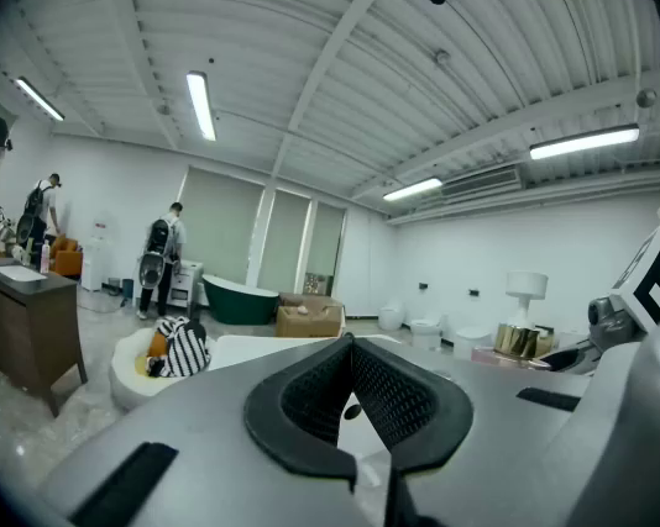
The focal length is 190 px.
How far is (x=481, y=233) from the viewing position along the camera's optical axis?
254.2 centimetres

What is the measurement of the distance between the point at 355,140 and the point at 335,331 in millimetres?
2543

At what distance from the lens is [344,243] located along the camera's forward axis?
3.949m

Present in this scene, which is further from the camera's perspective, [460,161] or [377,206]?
[377,206]

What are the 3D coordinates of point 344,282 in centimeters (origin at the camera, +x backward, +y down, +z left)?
(-398.3, 40.1, -30.2)

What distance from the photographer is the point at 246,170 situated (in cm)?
315.2

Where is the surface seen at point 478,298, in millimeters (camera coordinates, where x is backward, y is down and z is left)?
(-2504, 614, -2400)

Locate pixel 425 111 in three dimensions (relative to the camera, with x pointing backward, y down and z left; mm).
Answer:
(-1367, -1511, -939)

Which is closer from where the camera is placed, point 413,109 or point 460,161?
point 413,109

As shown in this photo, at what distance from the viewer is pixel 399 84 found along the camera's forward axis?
3.740 ft

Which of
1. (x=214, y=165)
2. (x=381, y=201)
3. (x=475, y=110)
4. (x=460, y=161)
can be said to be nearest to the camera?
(x=475, y=110)

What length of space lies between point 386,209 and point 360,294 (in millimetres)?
2039

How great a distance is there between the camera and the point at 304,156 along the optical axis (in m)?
2.660

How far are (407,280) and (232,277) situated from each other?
3.540 meters

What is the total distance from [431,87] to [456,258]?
2.775 metres

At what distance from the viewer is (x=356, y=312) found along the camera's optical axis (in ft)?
13.554

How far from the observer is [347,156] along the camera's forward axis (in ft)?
7.181

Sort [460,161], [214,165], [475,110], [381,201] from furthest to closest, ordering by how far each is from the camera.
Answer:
[381,201]
[214,165]
[460,161]
[475,110]

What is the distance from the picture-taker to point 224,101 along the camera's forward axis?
5.126 ft

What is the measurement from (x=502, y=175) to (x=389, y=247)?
2.917 meters

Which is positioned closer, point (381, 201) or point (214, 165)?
point (214, 165)

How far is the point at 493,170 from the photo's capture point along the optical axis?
5.834 feet

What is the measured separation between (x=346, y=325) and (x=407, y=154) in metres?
3.179
